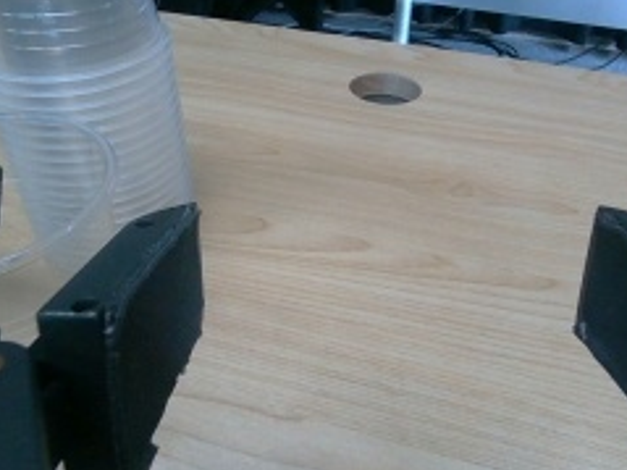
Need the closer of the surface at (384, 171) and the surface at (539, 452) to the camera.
the surface at (539, 452)
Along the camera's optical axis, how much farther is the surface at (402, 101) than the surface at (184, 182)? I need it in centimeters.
14.9 cm
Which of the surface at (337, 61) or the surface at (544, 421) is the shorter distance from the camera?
the surface at (544, 421)
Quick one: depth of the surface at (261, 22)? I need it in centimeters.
207.0 cm
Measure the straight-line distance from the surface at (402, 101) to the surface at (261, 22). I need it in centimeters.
182.4 cm
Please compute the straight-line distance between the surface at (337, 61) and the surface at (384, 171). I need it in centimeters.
14.9 cm
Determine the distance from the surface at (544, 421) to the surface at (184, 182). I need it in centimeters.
17.0 cm
